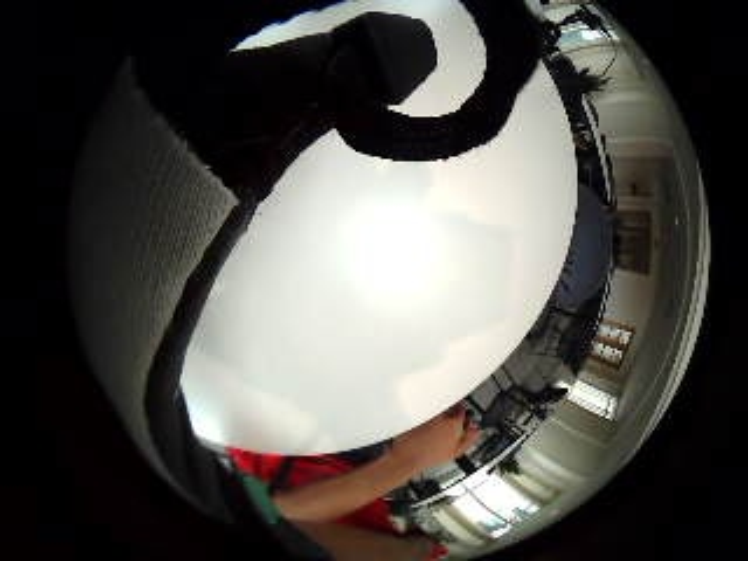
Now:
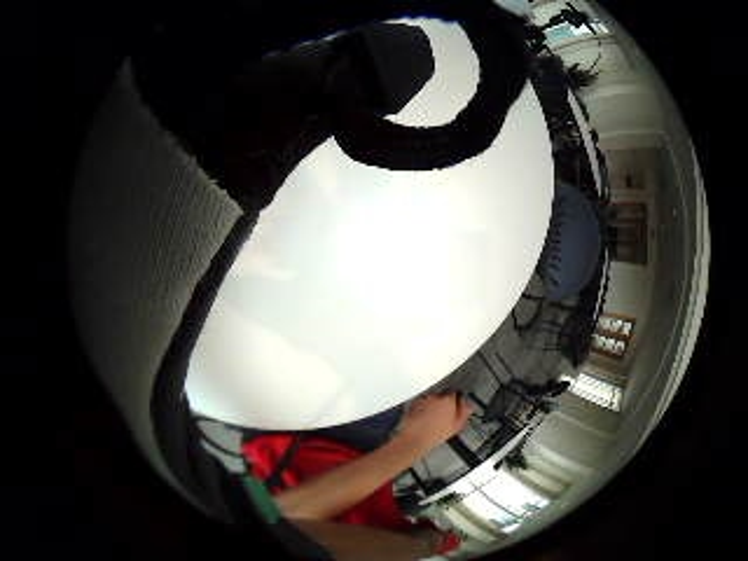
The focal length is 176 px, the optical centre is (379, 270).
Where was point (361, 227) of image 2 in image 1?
[368, 197]
